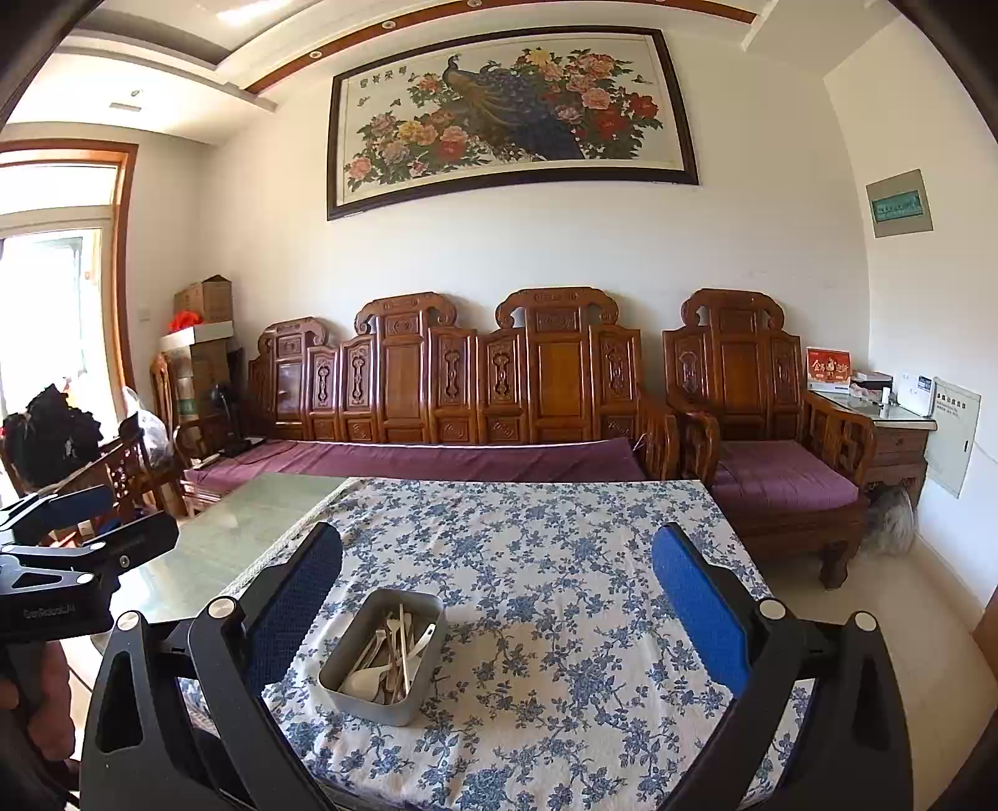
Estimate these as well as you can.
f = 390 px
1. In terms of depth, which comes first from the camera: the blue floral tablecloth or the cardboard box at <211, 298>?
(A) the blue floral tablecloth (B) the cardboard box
(A)
